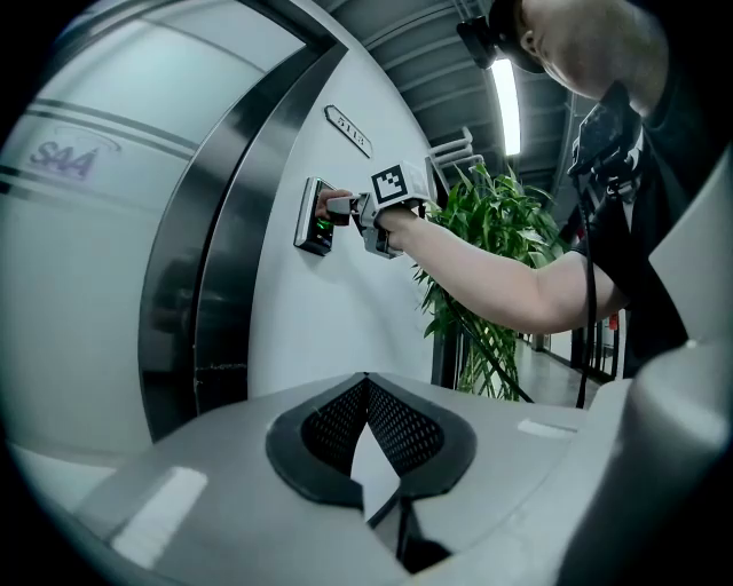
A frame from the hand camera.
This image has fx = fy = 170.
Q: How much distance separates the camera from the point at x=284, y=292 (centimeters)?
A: Approx. 33 centimeters
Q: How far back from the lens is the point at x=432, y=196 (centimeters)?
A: Approx. 134 centimeters
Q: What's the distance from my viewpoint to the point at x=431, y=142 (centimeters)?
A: Approx. 186 centimeters
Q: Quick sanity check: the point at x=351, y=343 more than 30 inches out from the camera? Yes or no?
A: No
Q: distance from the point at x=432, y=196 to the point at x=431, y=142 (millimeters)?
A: Approx. 1360 millimeters
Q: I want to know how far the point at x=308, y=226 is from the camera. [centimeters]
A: Approx. 35 centimeters
